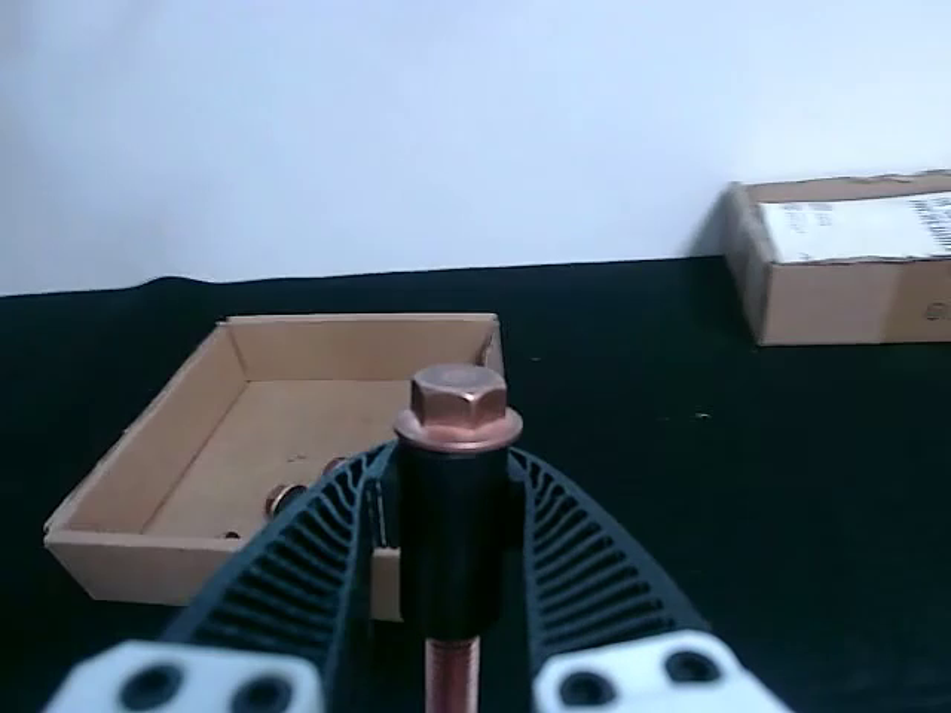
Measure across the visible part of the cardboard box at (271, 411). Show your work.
Actual size ≈ 20.1 cm
Edge pixels: (63, 564), (404, 315)
Size in the image = √((404 − 63)² + (564 − 315)²) = 422 px
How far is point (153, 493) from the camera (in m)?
0.323
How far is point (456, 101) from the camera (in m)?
0.430
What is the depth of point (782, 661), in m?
0.230
